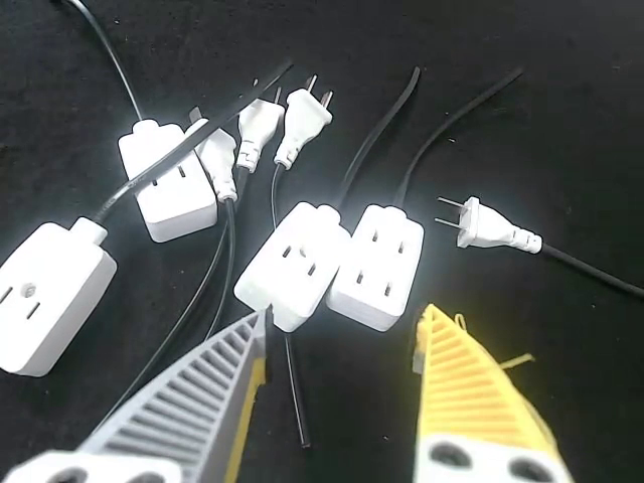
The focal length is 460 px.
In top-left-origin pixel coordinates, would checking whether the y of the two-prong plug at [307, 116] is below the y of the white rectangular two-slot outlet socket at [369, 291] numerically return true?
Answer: yes
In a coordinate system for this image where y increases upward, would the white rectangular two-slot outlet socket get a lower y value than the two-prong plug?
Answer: yes
